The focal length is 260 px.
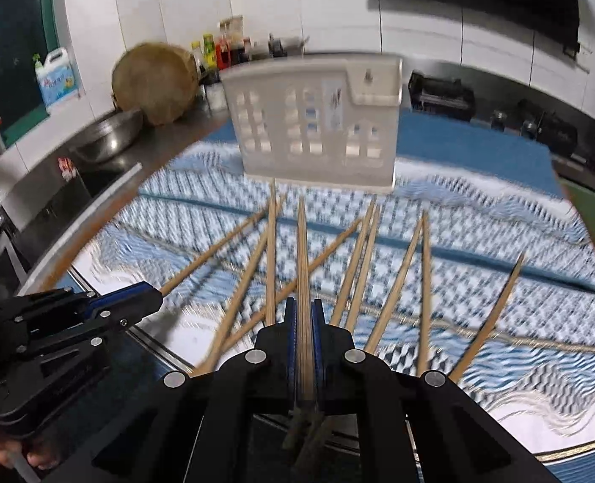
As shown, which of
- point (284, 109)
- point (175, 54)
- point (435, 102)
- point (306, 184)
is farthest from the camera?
point (435, 102)

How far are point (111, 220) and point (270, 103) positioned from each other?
29.1 centimetres

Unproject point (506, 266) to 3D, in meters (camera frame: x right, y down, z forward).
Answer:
(0.196, 0.023, 0.185)

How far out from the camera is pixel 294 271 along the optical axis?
221 mm

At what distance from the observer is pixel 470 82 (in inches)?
27.83

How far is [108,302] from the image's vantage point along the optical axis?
13.4 centimetres

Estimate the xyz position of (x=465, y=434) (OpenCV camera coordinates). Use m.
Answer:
(0.043, 0.050, 0.042)

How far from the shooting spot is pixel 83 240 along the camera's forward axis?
1.029ft

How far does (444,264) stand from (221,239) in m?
0.213

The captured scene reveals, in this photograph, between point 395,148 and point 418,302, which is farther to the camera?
point 395,148

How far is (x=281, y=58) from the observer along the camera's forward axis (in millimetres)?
704

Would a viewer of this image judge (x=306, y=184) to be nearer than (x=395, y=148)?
No

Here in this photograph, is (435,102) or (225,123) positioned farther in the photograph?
(435,102)

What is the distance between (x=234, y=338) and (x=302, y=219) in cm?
12.2

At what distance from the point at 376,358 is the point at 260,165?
27.8 centimetres

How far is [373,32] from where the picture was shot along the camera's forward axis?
0.747 m

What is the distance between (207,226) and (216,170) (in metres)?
0.125

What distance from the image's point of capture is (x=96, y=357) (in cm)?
8.6

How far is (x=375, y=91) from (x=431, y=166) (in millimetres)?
133

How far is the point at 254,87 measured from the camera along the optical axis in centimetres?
23.4

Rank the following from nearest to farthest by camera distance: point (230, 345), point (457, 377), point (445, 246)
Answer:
1. point (457, 377)
2. point (230, 345)
3. point (445, 246)

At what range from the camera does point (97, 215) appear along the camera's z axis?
14.80 inches

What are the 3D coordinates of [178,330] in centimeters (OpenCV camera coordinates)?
(-9.9, 7.4, 19.2)
